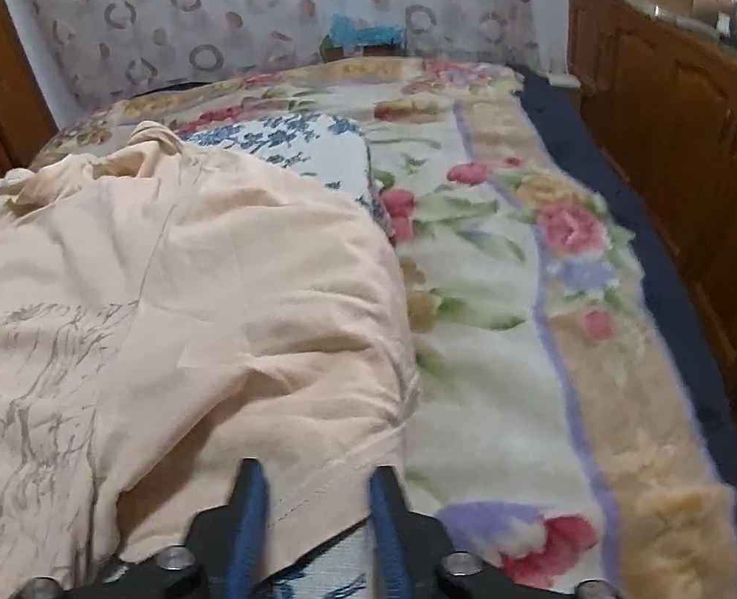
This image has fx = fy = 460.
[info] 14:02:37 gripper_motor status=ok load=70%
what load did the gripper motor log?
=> 70%
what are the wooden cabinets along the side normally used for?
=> they're normally used for storing things.
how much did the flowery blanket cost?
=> can't tell from a photo
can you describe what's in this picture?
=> a beige piece of clothing is spread over a bed with a floral blanket, with the gripper's fingers at the bottom and wooden cabinets on the right.
From where the camera stands, is point <587, 592> or the floral blanket at pixel <512, 311> closer? Answer in JSON.
=> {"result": "point <587, 592>"}
Please report the distance between the lens and the shirt at pixel <151, 311>. [cm] Answer in JSON.
=> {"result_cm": 17}
